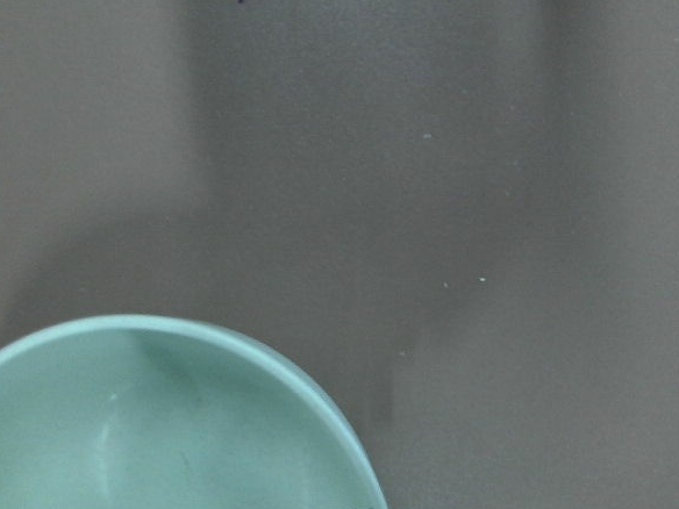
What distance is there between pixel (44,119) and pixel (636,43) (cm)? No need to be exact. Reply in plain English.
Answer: A string stretched from pixel (44,119) to pixel (636,43) would measure 21 centimeters.
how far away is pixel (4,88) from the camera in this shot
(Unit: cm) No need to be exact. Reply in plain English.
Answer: The distance between the lens and pixel (4,88) is 19 centimeters.
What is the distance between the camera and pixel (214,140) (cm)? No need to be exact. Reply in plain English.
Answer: The image puts pixel (214,140) at a depth of 19 centimeters.
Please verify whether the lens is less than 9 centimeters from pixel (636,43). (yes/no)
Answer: No
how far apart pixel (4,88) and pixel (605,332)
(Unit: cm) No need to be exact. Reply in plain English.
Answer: The distance from pixel (4,88) to pixel (605,332) is 23 centimeters.
